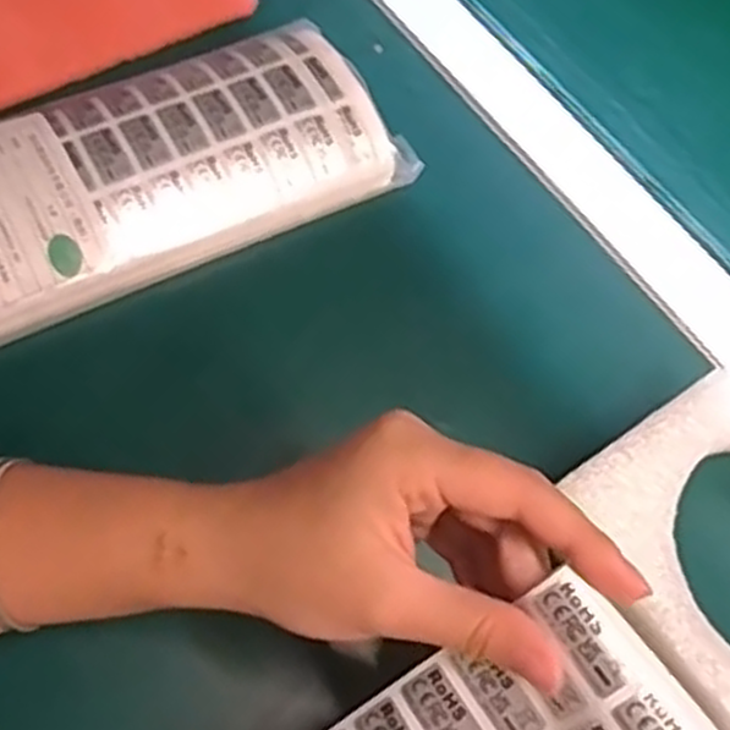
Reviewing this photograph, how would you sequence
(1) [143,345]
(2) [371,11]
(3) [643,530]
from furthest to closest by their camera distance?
(2) [371,11] → (1) [143,345] → (3) [643,530]

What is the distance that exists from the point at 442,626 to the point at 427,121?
287 mm

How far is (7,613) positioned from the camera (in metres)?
0.315

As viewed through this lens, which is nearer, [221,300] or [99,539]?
[99,539]

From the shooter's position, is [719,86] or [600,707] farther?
[719,86]

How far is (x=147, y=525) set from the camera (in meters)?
0.304

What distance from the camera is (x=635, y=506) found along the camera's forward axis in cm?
37.1

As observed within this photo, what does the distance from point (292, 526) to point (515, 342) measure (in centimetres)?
20.7

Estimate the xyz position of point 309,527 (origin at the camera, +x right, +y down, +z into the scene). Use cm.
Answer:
(-1.8, 5.0, 28.6)

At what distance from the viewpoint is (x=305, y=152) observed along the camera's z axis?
0.428m

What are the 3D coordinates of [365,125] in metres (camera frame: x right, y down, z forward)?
(-0.001, -0.117, 0.441)

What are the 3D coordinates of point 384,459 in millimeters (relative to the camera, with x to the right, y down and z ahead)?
(5, 28, 277)

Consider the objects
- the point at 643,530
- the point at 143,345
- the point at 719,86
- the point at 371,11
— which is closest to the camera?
the point at 643,530

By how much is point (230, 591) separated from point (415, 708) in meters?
0.068

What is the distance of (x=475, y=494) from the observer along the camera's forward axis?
27.6cm

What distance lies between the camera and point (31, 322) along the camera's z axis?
1.284 ft

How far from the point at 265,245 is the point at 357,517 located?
0.634ft

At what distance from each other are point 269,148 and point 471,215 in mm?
108

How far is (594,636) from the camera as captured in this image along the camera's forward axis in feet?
0.884

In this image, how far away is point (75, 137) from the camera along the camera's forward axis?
40.8 centimetres

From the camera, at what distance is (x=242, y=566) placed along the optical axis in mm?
295

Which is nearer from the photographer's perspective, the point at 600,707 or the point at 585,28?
the point at 600,707
